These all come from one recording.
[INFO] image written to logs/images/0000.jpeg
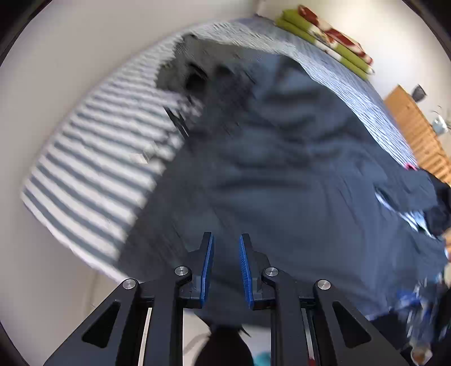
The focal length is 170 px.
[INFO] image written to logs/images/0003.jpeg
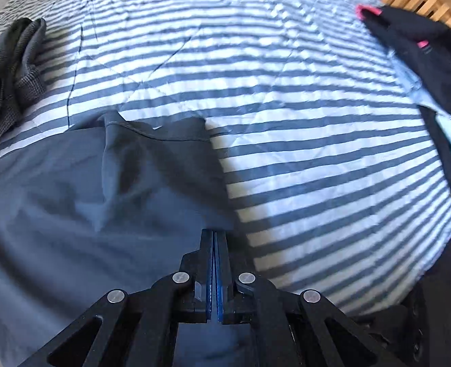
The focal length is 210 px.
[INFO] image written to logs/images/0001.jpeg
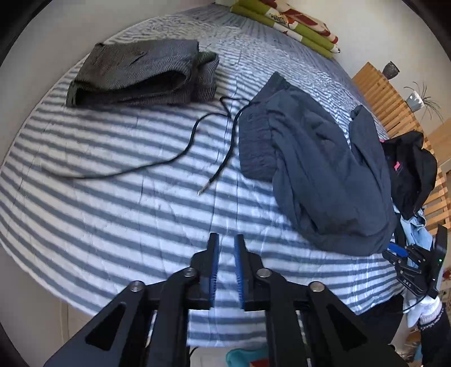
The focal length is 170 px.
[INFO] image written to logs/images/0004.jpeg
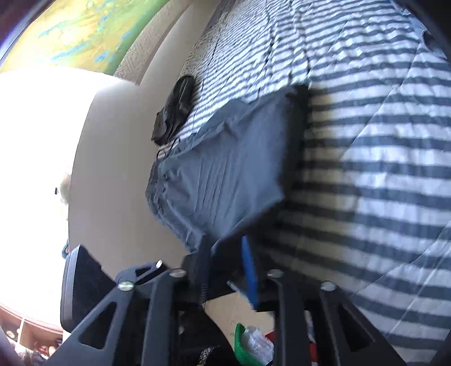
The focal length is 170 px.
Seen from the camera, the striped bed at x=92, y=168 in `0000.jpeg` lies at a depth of 211 mm.
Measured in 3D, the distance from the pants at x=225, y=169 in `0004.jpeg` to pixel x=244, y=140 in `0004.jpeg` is 50 mm.
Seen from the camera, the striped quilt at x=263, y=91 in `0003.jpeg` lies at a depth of 290 mm.
